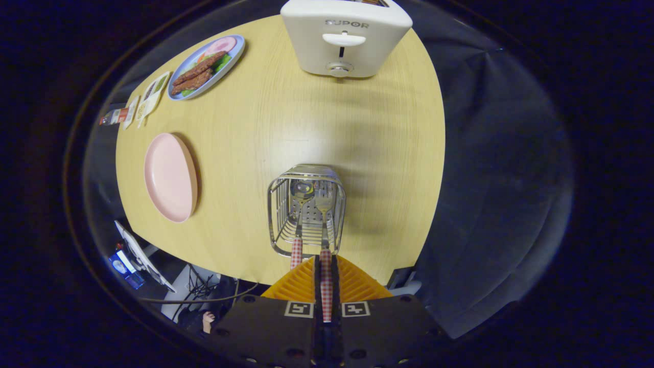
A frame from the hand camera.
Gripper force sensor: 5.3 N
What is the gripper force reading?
5.3 N
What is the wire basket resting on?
The wire basket is on the wooden table.
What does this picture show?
A fisheye view from a gripper over a light wooden table with utensils in a metal wire basket, a white appliance, a pink plate and a plate of food.
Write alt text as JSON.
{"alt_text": "Gripper's wide-angle view of a tabletop with kitchen items"}
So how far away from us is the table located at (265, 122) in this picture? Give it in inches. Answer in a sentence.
It's roughly 8.8 in from the lens.
